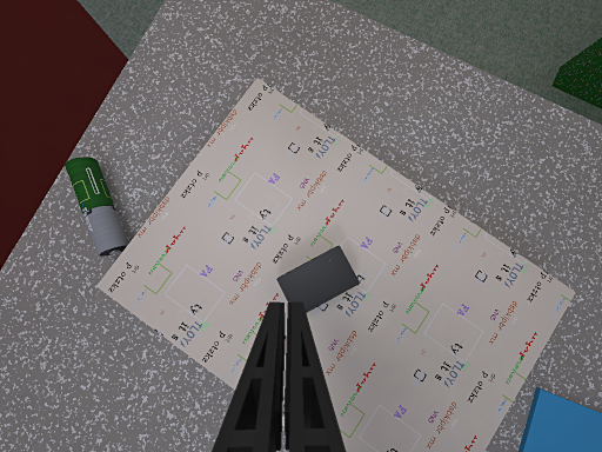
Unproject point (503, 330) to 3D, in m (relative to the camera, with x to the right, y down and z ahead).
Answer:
(0.123, 0.063, 0.165)

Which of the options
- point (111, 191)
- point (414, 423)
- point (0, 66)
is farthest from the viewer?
point (0, 66)

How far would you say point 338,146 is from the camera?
0.18 m

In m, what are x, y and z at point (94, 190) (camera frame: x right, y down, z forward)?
(-0.134, -0.023, 0.176)

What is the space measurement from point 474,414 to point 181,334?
180 mm

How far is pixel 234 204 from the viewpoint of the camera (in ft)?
0.56

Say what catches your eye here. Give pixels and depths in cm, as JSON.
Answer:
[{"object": "tile", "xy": [561, 426], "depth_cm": 17.7}, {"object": "battery", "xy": [97, 206], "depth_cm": 17.4}, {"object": "block", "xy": [319, 279], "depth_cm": 15.3}, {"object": "book", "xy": [376, 341], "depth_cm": 16.3}]

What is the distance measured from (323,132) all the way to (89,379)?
22.4 centimetres

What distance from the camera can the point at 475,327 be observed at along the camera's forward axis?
165 mm

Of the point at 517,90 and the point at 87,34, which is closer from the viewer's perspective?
the point at 517,90

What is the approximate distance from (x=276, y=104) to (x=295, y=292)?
0.12 m

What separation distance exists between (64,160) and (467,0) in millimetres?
1692

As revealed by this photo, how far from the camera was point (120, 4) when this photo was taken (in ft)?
4.03

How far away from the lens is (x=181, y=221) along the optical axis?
16.9 cm

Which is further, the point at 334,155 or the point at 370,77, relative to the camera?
the point at 370,77

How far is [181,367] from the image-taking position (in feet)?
0.59

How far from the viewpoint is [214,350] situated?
162 mm

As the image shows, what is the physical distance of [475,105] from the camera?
203mm
